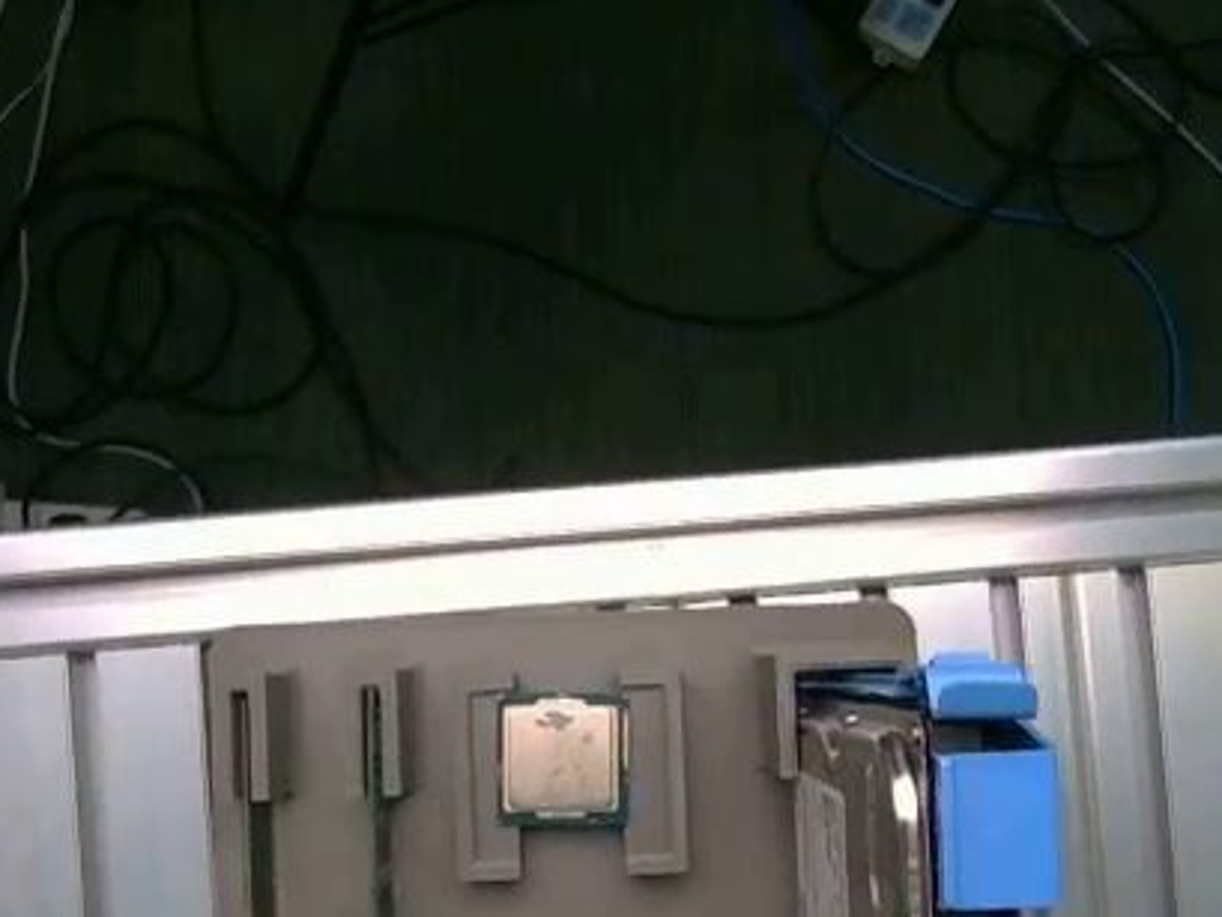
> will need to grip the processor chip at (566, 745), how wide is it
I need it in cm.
3.5 centimetres
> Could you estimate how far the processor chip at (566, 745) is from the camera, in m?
0.333 metres
